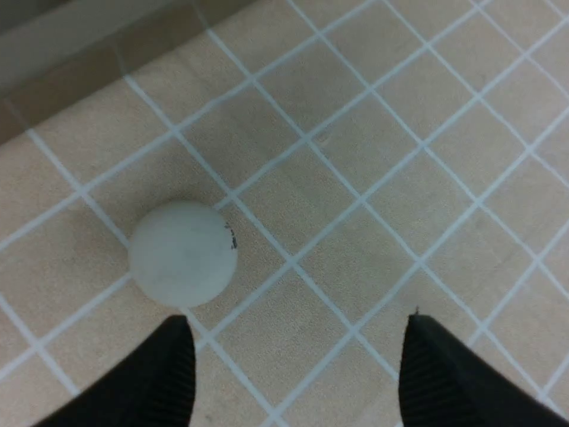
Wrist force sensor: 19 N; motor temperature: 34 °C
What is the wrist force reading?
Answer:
The wrist force sensor reads 19 N.
For this photo, is pixel <358, 363> or pixel <565, 61> closer to the camera?
Answer:
pixel <358, 363>
Now determine: pixel <252, 214> or pixel <35, 314>, which is farther from the camera?
Answer:
pixel <252, 214>
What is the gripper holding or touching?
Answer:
Nothing
Depth order question: does pixel <409, 293> come after the logo ball at <182, 253> going away from the camera?
Answer:
yes
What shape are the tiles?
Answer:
Square
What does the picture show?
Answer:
A pale ball with a small dark mark sits on a beige tiled surface with light grout lines, with two dark gripper fingers at the bottom edge.
